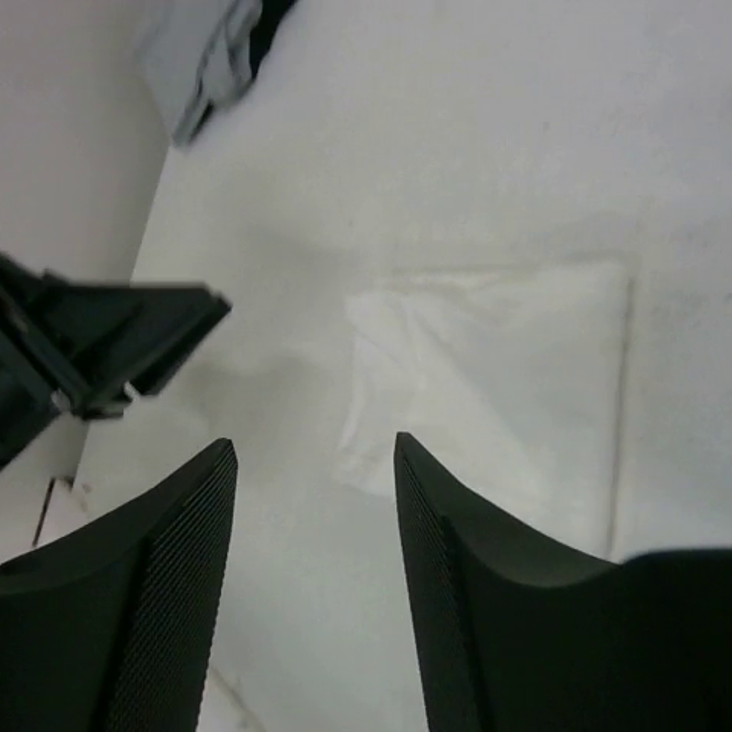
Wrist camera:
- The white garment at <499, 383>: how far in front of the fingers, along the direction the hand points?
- 10.5 cm.
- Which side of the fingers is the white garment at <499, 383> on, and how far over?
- Right by 8.8 cm.
